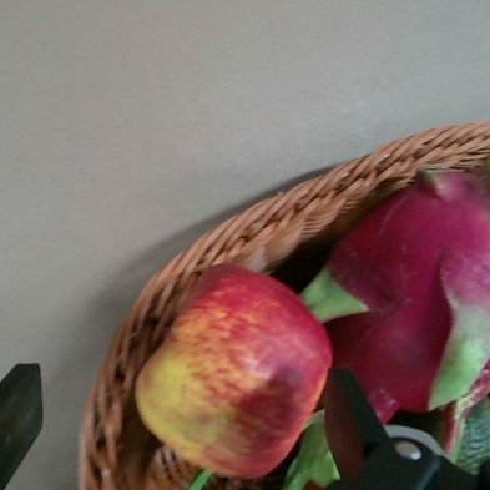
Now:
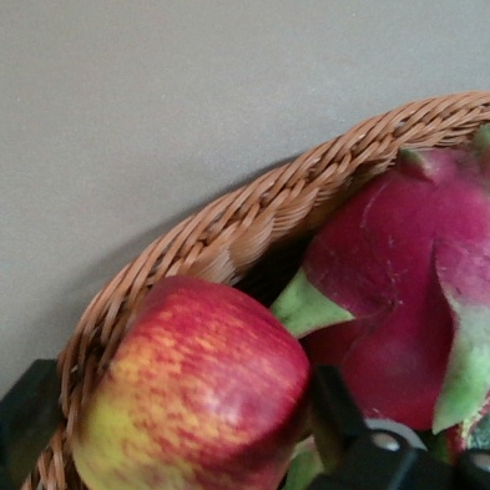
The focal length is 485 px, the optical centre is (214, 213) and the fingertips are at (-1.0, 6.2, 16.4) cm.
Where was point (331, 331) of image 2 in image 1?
[348, 319]
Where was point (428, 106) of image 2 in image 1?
[447, 132]
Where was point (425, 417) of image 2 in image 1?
[424, 397]
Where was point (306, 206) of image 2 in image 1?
[333, 213]
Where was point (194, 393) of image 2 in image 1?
[238, 354]
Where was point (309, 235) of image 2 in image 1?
[334, 238]
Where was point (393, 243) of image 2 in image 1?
[405, 250]
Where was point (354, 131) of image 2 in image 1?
[380, 151]
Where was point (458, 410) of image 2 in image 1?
[449, 391]
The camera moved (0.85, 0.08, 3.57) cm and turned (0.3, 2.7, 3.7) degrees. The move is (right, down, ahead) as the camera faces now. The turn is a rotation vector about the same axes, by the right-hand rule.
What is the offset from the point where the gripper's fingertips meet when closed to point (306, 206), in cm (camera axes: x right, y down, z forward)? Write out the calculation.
Same point in image 1: (333, 213)
Lens distortion: small
Without the rotation = (333, 213) rotated by (-0.3, -2.7, -3.7) degrees = (309, 209)
Disparity in x = 309 − 306 = 3 px, too small to triangulate
Depth ≈ 21.7 cm
Right of the camera = (x − centre x) × depth / focal length = (306 − 214) × 21.7 / 485 = 4.1 cm
Down from the camera = (y − centre y) × depth / focal length = (206 − 213) × 21.7 / 485 = -0.3 cm
Offset = (right, down, depth) − fingertips = (4.1, -0.3, 21.7) − (-1.0, 6.2, 16.4) = (5.1, -6.5, 5.3) cm
Would closing now pinch that exact spot? no
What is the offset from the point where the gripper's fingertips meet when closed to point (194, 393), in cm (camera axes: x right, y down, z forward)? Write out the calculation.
Same point in image 1: (238, 354)
Lens distortion: small
Without the rotation = (238, 354) rotated by (-0.3, -2.7, -3.7) degrees = (224, 355)
Disparity in y = 355 − 393 = -38 px
Pixels from centre = 355 − 213 = 142 px
Depth = (focal length × move down − pixels from centre × move ahead) / disparity = (485 × 0.08 − 142 × 3.57) / (-38) = (38.8 − 506.94) / (-38) = -468.14 / (-38) = 12.3 cm
Right of the camera = (x − centre x) × depth / focal length = (194 − 214) × 12.3 / 485 = -0.5 cm
Down from the camera = (y − centre y) × depth / focal length = (393 − 213) × 12.3 / 485 = 4.6 cm
Offset = (right, down, depth) − fingertips = (-0.5, 4.6, 12.3) − (-1.0, 6.2, 16.4) = (0.5, -1.6, -4.1) cm
Would closing now pinch that exact spot? no
